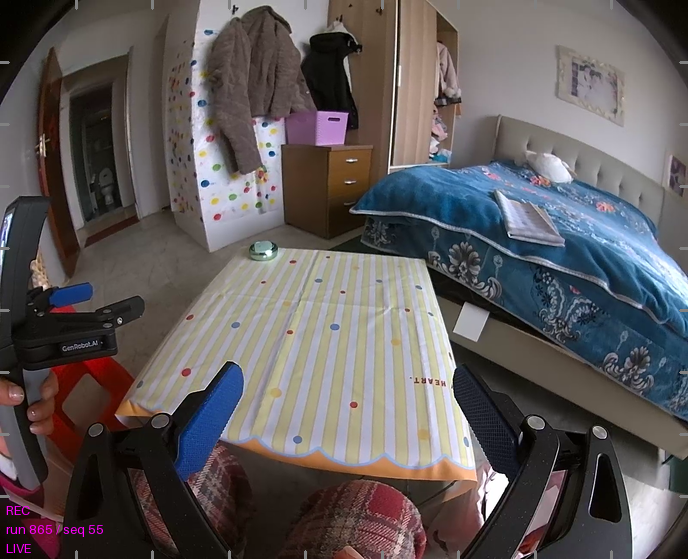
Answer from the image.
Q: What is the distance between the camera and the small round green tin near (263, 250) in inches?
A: 22.3 inches
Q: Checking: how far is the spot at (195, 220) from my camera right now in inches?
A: 57.2 inches
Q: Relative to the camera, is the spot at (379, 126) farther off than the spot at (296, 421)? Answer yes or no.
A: yes
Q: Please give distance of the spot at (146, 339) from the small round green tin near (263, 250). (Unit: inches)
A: 31.3 inches
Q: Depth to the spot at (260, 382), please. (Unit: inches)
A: 12.3 inches
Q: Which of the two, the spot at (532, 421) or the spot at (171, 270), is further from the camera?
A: the spot at (171, 270)
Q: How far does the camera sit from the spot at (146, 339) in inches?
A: 34.7 inches
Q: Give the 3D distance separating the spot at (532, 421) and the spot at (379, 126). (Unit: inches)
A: 68.8 inches
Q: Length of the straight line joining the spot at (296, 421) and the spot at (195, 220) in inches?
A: 63.3 inches
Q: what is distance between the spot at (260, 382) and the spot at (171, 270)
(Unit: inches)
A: 55.1 inches
